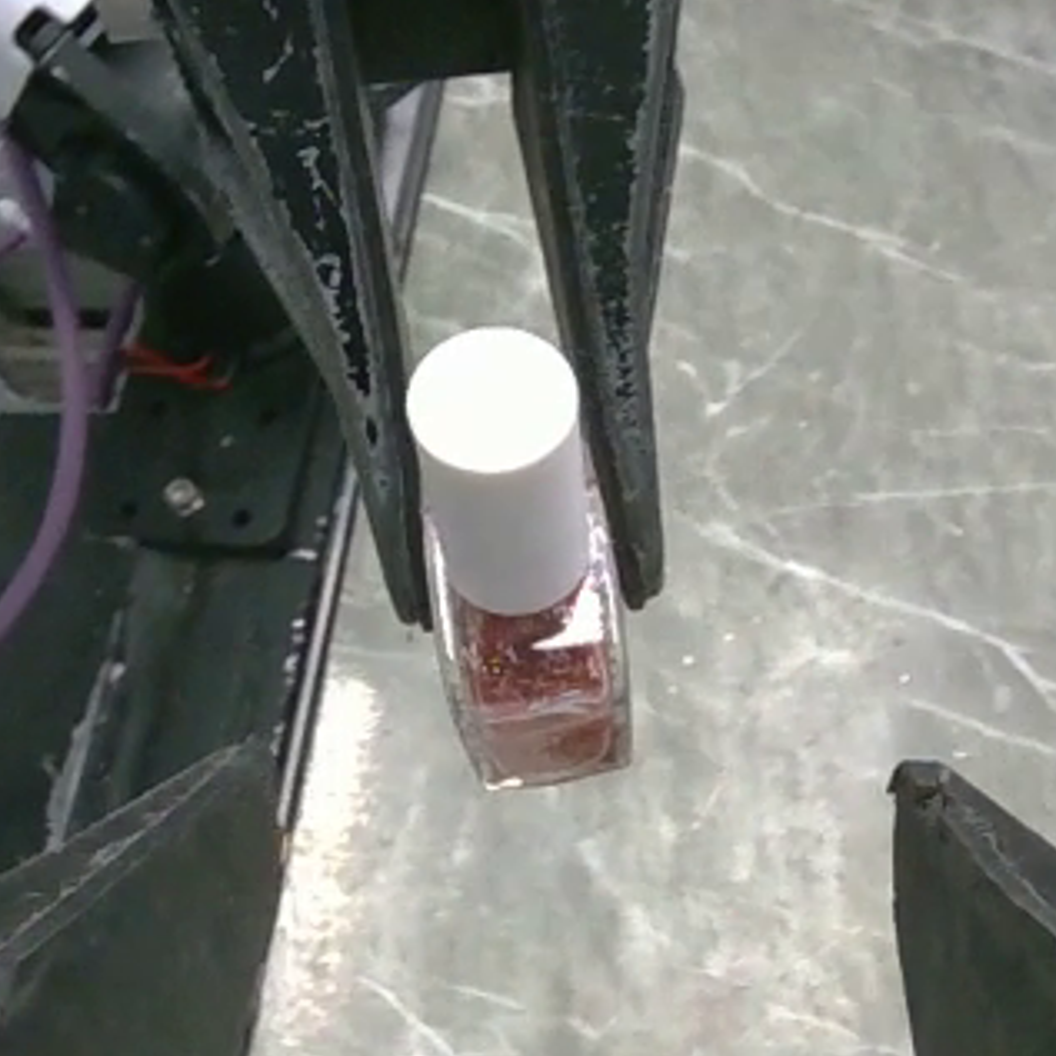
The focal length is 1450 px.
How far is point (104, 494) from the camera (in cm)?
49.2
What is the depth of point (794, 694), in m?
0.460
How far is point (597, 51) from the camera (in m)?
0.146
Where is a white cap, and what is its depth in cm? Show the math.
Pixel: (494, 384)
Endpoints: (423, 479), (586, 464)
Size in pixels = sqrt((586 - 423)**2 + (479 - 464)**2) = 164 px
True size ~ 1.5 cm
Depth = focal length * true size / size in pixels = 1450 * 1.5 / 164 = 13.3 cm
